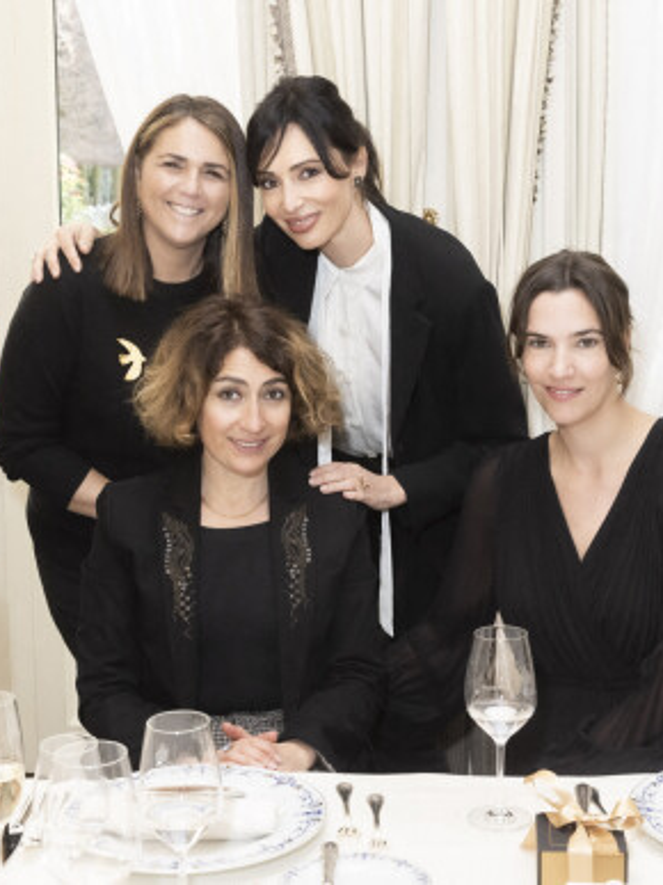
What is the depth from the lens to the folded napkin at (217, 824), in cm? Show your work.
Edge pixels: (142, 812), (278, 812)
Physical size across the line of sight ~ 14.4 cm
Size in the image = 278 - 142 = 136 px
Focal length ~ 1450 px
Depth = focal length * physical size / size in the image = 1450 * 14.4 / 136 = 153.5 cm
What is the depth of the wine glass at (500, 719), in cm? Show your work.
Edge pixels: (500, 618), (500, 829)
Physical size across the line of sight ~ 24.0 cm
Size in the image = 829 - 618 = 211 px
Depth = focal length * physical size / size in the image = 1450 * 24.0 / 211 = 164.9 cm
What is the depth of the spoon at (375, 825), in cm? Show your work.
Edge pixels: (375, 792), (378, 850)
Physical size across the line of sight ~ 6.3 cm
Size in the image = sqrt((378 - 375)**2 + (850 - 792)**2) = 58 px
Depth = focal length * physical size / size in the image = 1450 * 6.3 / 58 = 157.5 cm
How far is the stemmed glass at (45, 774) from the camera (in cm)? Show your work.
Edge pixels: (83, 729), (23, 842)
Physical size across the line of sight ~ 13.7 cm
Size in the image = sqrt((83 - 23)**2 + (842 - 729)**2) = 128 px
Depth = focal length * physical size / size in the image = 1450 * 13.7 / 128 = 155.2 cm
